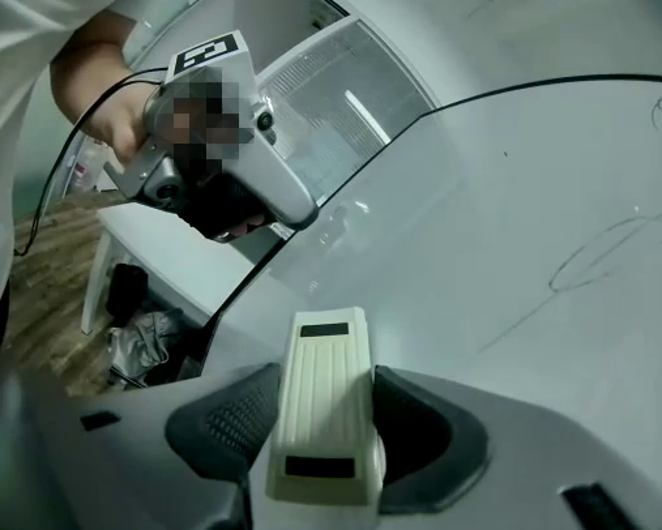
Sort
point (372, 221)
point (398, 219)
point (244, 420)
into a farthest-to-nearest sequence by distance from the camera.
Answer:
point (372, 221)
point (398, 219)
point (244, 420)

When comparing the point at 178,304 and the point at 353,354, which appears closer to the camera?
the point at 353,354

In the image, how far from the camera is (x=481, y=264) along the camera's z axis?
0.113 m

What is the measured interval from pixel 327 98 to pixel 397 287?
1303mm

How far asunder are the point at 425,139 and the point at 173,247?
34.79 inches

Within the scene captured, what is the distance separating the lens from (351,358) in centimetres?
11.0

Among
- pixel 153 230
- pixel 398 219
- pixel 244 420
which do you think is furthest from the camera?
pixel 153 230

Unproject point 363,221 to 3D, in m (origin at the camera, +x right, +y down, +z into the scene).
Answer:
(0.048, -0.065, 0.288)

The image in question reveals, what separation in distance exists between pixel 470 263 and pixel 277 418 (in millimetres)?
159

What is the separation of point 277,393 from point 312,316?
0.052 meters

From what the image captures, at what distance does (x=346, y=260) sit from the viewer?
0.247m

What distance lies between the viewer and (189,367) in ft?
1.208

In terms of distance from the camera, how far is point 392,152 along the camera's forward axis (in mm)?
433

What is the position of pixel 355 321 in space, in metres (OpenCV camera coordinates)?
(0.016, 0.036, 0.121)

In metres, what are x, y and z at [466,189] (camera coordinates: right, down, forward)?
(0.134, -0.075, 0.167)

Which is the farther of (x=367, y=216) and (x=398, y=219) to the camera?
(x=367, y=216)

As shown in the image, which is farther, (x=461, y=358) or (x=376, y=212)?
(x=376, y=212)

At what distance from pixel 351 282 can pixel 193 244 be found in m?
0.802

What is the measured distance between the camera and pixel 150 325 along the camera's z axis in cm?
75.6

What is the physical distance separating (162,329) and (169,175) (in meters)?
1.117

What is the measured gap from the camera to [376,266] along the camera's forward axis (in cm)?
19.3

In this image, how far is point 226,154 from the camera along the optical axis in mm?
94

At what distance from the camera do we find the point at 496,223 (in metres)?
0.120
